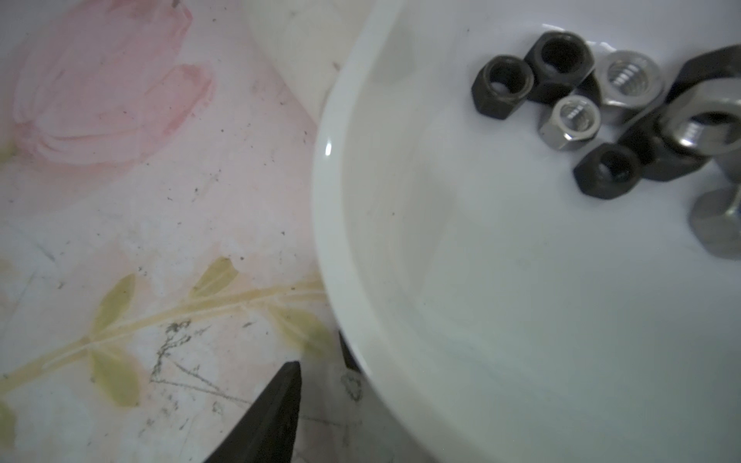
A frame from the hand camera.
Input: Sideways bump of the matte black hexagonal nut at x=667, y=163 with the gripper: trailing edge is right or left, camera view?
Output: left
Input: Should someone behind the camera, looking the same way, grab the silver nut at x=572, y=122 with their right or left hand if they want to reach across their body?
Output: left
